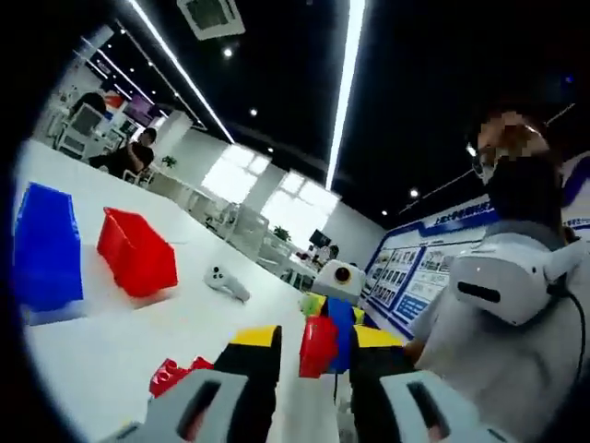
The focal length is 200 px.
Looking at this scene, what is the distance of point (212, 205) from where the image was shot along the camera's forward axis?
412.6 centimetres

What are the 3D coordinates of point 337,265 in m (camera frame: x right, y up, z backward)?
(0.045, -0.043, -0.303)

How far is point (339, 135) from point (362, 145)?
567 mm

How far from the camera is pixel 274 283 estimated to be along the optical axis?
2.751 ft

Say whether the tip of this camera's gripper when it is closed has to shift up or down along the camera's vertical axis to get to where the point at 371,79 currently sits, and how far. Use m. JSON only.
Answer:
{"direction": "up", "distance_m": 1.852}

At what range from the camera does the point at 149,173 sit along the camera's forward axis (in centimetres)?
288.6

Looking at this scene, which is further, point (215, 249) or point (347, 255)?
point (347, 255)

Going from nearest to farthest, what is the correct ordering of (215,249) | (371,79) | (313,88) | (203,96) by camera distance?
(215,249), (371,79), (313,88), (203,96)

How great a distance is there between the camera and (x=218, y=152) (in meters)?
4.927

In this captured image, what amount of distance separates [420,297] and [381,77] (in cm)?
265.6

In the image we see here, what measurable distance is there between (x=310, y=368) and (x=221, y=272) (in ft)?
1.356

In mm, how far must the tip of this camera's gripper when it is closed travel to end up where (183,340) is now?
224

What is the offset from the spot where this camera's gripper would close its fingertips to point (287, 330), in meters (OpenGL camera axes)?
(-0.055, -0.192, -0.342)

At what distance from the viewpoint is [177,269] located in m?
0.390

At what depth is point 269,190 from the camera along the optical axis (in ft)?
16.709

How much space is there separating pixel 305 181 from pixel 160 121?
524.3cm

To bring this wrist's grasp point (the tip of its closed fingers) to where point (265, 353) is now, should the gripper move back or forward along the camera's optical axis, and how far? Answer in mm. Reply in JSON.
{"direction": "back", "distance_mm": 49}

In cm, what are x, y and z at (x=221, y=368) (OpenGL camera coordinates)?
(-3.4, -5.1, -5.8)

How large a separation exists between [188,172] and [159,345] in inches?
239.30

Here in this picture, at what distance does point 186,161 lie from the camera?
15.591ft

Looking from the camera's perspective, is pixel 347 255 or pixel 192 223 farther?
pixel 347 255

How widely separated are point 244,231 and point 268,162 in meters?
4.007

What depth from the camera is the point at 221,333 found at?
0.963ft

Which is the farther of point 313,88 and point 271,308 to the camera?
point 313,88

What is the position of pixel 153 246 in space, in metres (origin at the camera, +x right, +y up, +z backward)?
(-0.302, -0.017, -0.288)

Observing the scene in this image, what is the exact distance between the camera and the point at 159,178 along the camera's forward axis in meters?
3.074

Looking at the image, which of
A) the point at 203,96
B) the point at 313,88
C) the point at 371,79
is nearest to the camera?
the point at 371,79
